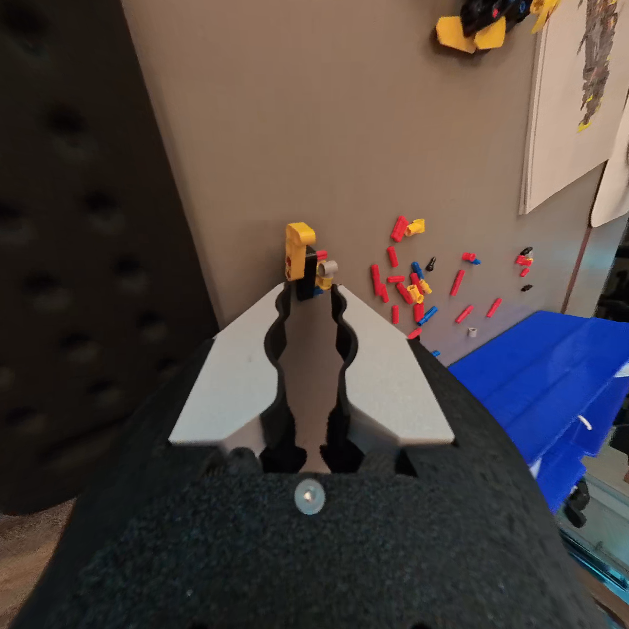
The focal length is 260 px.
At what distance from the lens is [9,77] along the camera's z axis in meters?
0.07

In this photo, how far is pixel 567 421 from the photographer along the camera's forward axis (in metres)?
0.19

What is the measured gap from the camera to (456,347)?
0.919ft

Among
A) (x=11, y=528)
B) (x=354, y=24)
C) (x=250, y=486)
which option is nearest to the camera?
(x=250, y=486)

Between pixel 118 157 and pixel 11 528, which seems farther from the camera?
pixel 11 528

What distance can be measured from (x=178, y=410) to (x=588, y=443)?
0.54 m

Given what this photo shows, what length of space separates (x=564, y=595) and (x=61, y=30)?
16.6cm

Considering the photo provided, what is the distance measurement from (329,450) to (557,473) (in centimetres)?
35.4

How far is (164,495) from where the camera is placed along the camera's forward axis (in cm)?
5.3

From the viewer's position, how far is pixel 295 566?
0.04m

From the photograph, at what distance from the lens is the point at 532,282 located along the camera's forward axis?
326 mm

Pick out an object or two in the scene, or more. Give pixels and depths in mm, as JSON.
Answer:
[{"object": "yellow-and-black model", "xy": [473, 24], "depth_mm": 147}, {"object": "blue bin", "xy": [544, 391], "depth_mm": 225}, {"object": "small yellow-and-black lego assembly", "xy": [299, 252], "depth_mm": 131}]

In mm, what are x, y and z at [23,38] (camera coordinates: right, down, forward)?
(-76, -72, 69)

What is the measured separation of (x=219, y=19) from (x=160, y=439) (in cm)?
15.0

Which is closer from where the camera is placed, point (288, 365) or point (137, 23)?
point (137, 23)

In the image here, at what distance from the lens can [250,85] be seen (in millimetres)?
115

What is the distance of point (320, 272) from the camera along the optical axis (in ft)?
0.47

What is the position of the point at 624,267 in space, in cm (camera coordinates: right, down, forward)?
(208.3, -31.8, 177.5)
